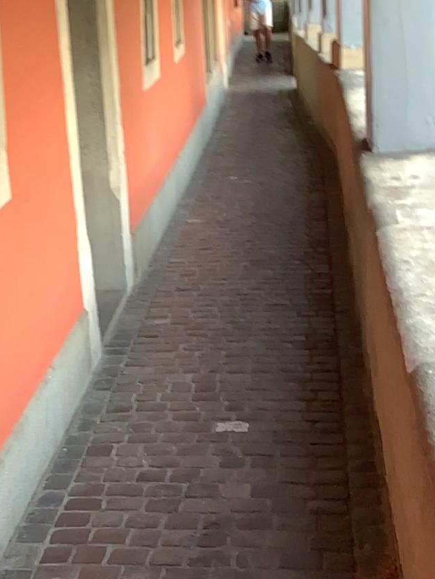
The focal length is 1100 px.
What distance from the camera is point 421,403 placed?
2161mm

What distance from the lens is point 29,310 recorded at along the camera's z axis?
3.38 metres

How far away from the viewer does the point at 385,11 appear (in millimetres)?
4734

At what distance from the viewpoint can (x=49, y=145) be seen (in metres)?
3.70

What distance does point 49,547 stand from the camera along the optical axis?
283cm

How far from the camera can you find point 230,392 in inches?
151

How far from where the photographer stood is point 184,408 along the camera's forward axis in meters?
3.73

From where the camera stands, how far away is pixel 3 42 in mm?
3172

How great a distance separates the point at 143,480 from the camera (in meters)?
3.20
